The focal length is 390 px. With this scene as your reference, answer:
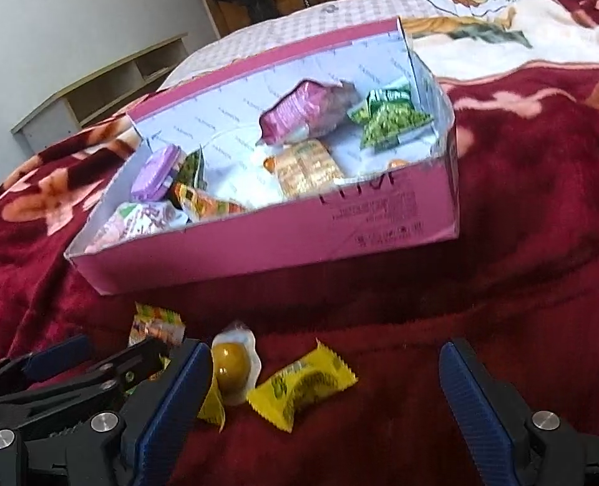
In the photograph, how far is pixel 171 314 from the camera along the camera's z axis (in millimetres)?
213

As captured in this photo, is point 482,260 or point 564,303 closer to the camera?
point 564,303

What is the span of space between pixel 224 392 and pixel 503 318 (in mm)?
142

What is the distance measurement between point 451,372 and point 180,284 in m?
0.196

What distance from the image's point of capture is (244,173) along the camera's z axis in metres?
0.330

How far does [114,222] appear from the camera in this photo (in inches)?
11.22

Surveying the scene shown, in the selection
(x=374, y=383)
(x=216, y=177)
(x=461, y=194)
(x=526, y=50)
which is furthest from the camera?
(x=526, y=50)

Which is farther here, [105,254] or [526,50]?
[526,50]

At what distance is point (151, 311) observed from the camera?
0.224 metres

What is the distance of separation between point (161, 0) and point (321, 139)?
9.591ft

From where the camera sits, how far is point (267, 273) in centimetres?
22.6

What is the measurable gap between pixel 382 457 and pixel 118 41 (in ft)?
8.367

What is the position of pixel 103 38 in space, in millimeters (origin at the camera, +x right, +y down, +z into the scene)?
(-1195, -1210, 1840)

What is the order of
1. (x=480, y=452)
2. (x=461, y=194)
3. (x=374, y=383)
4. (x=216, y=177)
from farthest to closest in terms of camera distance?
(x=216, y=177)
(x=461, y=194)
(x=374, y=383)
(x=480, y=452)

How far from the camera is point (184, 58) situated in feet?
6.756

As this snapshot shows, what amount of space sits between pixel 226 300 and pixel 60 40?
2116 millimetres

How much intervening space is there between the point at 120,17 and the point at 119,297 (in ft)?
8.143

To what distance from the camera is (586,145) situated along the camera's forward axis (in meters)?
0.164

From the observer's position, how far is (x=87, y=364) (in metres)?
0.233

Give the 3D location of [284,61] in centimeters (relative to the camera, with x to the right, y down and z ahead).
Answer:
(-1.4, -14.9, 29.2)

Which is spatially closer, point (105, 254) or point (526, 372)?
point (526, 372)

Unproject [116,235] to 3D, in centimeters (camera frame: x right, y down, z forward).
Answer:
(-14.2, -0.6, 27.5)

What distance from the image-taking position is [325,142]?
11.95 inches
